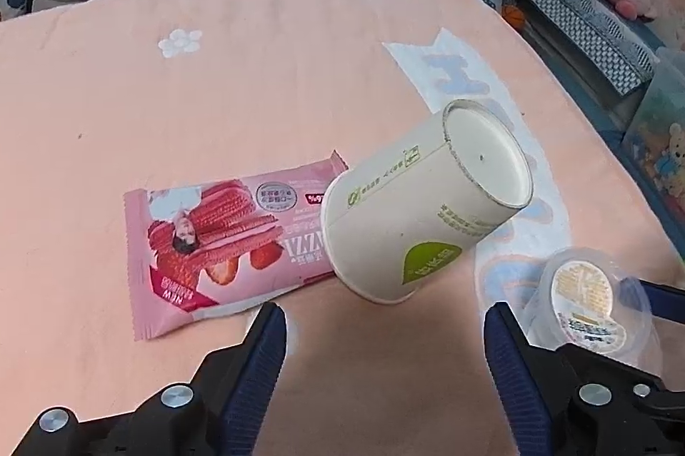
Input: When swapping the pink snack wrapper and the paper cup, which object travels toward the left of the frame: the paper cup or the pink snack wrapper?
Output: the paper cup
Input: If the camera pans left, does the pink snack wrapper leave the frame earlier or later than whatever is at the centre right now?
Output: later
